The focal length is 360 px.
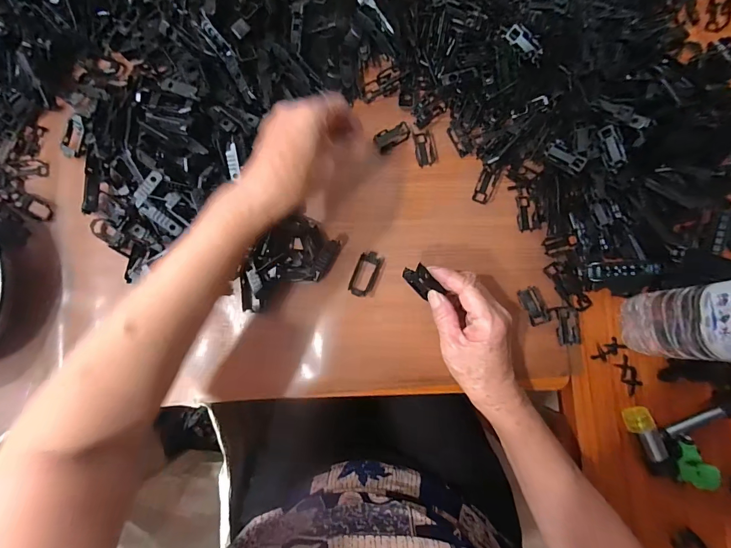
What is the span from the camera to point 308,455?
0.503m

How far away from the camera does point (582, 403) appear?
0.378 m

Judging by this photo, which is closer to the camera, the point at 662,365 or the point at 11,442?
the point at 11,442

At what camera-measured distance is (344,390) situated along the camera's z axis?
0.384 m

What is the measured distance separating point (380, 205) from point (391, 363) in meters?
0.175

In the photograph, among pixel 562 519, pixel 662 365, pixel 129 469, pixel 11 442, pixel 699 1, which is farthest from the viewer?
pixel 699 1

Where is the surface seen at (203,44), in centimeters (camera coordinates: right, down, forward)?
(-18.1, -25.7, 40.7)

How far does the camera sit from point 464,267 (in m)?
0.396

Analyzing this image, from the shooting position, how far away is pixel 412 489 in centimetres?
39.7

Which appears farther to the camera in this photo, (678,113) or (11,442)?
(678,113)

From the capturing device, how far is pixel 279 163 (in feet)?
0.891

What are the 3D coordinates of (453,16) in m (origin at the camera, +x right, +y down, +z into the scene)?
(0.092, -0.270, 0.381)

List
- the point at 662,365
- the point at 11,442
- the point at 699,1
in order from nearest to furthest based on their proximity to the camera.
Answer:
the point at 11,442, the point at 662,365, the point at 699,1

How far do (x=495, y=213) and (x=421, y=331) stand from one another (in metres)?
0.154

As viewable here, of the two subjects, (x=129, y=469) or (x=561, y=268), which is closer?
(x=129, y=469)

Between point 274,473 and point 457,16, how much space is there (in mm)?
591

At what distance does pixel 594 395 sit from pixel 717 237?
209mm

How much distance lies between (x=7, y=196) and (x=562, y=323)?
0.642m

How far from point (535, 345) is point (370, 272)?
19.0 cm

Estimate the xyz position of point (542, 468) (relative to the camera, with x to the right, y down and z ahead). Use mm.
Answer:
(156, 170, 319)

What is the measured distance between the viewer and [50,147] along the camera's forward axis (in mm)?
434

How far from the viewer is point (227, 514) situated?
453 mm

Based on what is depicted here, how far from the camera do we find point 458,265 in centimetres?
39.7
